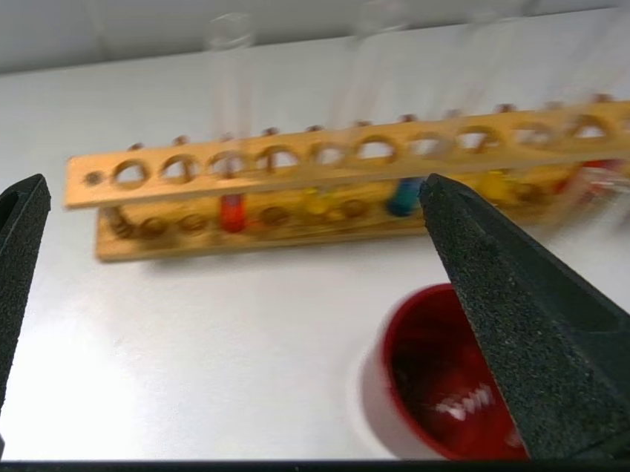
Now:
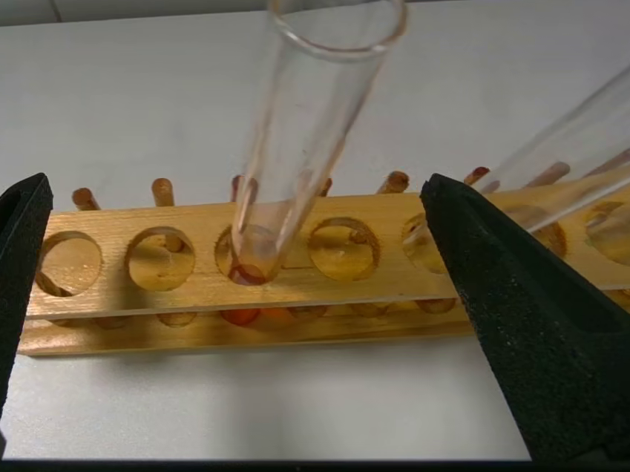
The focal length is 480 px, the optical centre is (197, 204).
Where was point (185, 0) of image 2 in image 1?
[194, 40]
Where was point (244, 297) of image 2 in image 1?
[226, 185]
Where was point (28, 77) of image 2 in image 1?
[89, 97]
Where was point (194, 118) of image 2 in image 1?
[203, 116]
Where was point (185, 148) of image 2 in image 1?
[197, 135]
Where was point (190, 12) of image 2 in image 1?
[198, 48]
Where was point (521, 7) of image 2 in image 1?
[431, 30]
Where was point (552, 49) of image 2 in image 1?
[451, 56]
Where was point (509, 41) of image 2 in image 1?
[421, 53]
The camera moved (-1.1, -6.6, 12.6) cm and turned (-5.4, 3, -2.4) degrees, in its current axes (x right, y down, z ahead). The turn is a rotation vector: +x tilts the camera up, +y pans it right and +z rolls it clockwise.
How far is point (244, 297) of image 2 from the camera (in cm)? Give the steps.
Same point in image 1: (226, 185)
Lens distortion: small
With the camera's turn undone = (226, 185) rotated by (5.4, -3, 2.4) degrees = (203, 140)
Shift in y = 140 − 297 = -157 px
Pixels from centre = 140 − 204 = -64 px
Depth = (focal length × move down − pixels from centre × move ahead) / shift = (480 × (-6.6) − (-64) × 12.6) / (-157) = (-3168 − (-806.4)) / (-157) = -2361.6 / (-157) = 15.0 cm
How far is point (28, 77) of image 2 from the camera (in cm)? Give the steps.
Same point in image 1: (89, 97)
Lens distortion: small
With the camera's turn undone = (89, 97) rotated by (5.4, -3, 2.4) degrees = (65, 41)
Shift in x = 65 − 28 = 37 px
Pixels from centre = 65 − 197 = -132 px
Depth = (focal length × move right − pixels from centre × move ahead) / shift = (480 × (-1.1) − (-132) × 12.6) / 37 = (-528 − (-1663.2)) / 37 = 1135.2 / 37 = 30.7 cm
